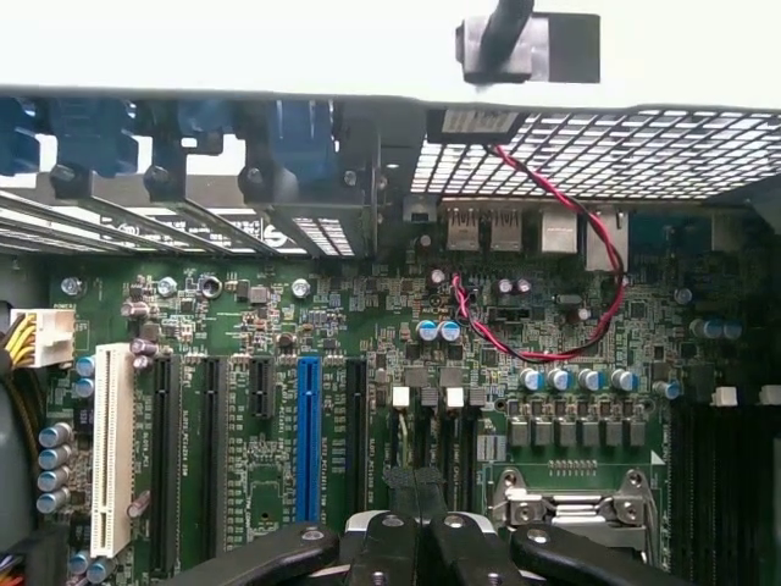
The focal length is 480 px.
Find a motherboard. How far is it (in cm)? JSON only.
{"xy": [291, 387], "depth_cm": 21.2}
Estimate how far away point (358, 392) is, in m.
0.205
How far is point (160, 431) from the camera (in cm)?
20.3
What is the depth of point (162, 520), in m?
0.203
